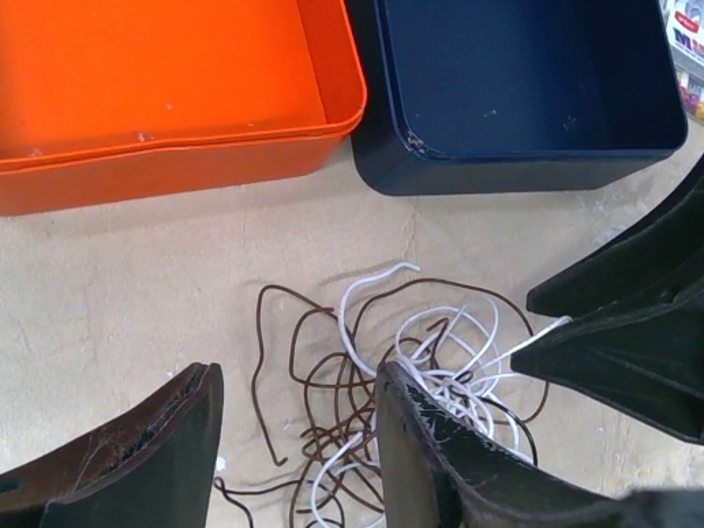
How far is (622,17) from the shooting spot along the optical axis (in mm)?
373

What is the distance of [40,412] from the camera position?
248mm

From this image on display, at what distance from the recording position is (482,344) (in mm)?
333

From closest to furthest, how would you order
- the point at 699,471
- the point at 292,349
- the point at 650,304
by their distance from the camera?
the point at 650,304 < the point at 292,349 < the point at 699,471

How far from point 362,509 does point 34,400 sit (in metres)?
0.162

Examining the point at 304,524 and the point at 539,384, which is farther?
the point at 539,384

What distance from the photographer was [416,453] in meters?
0.088

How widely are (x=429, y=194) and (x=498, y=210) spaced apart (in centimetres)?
4.9

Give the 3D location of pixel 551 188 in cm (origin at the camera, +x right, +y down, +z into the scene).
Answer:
(12.3, -4.6, 36.7)

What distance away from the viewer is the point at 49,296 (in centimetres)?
25.9

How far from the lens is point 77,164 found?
22.6cm

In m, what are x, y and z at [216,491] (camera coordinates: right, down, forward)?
(-0.063, 0.106, 0.267)

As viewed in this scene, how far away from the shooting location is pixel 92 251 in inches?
10.63

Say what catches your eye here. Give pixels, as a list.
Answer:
- cables [434,382]

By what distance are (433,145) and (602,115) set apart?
5.14 inches

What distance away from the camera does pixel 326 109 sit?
1.044 feet

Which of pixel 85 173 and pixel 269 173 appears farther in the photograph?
pixel 269 173

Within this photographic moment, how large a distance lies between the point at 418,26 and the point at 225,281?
197 mm
